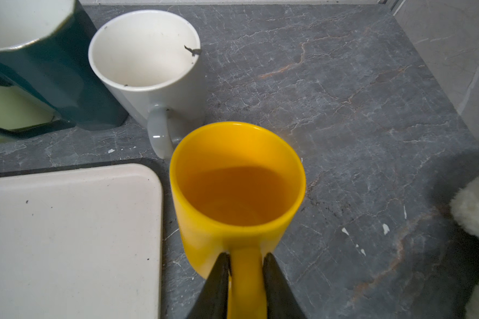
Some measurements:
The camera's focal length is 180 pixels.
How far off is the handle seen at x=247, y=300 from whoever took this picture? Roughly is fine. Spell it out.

seven centimetres

